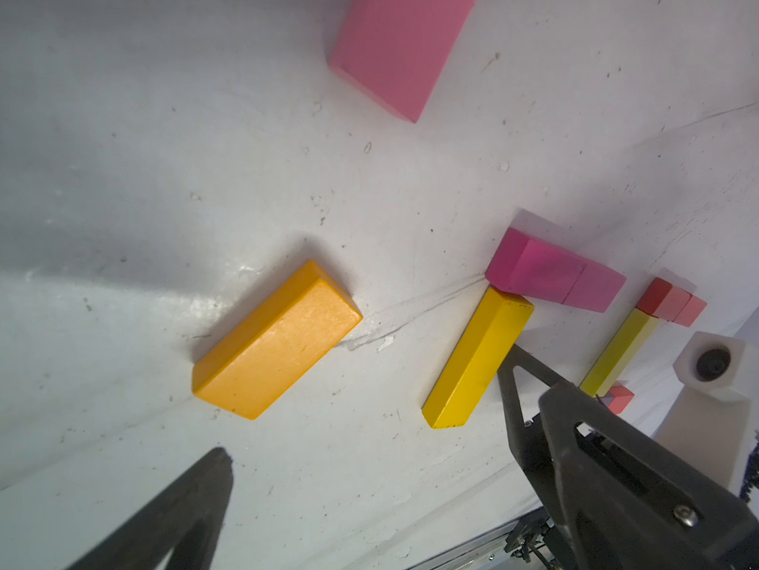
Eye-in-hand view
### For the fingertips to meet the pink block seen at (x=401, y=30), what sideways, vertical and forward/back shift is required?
Right by 0.1 cm, then up by 10.5 cm, then forward by 4.9 cm

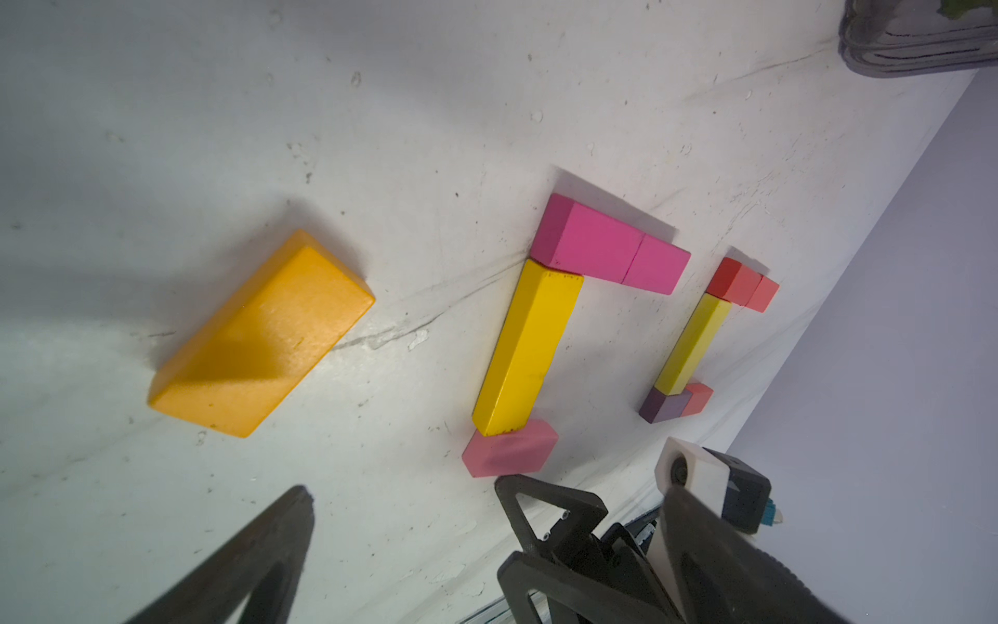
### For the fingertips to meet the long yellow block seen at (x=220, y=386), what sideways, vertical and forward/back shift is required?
Left by 7.9 cm, then up by 2.3 cm, then forward by 1.9 cm

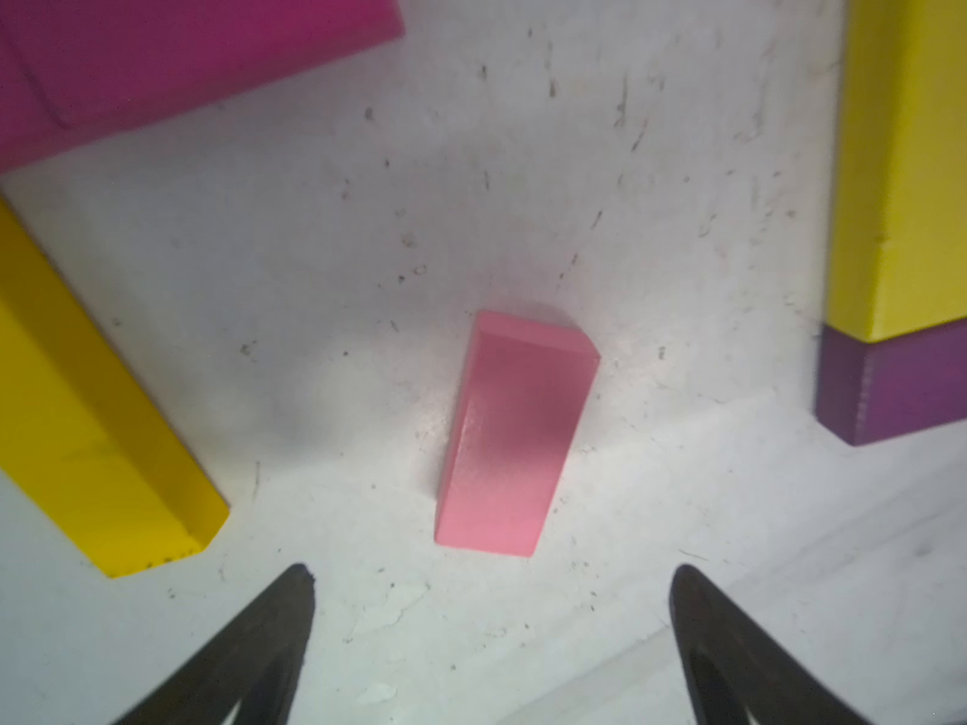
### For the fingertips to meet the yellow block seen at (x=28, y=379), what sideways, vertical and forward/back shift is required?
Left by 9.8 cm, then up by 4.6 cm, then forward by 1.2 cm

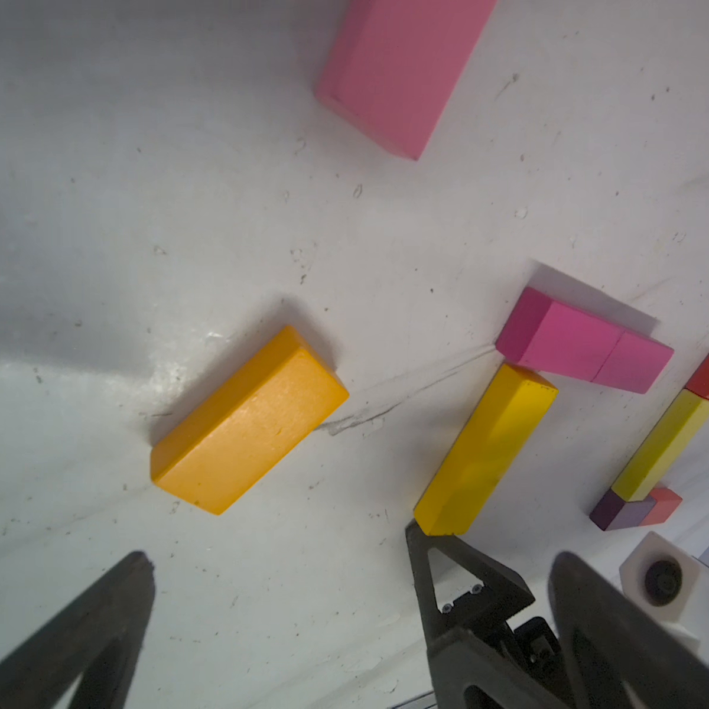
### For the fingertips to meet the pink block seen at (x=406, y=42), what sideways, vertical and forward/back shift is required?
Right by 1.2 cm, then up by 10.6 cm, then forward by 5.0 cm

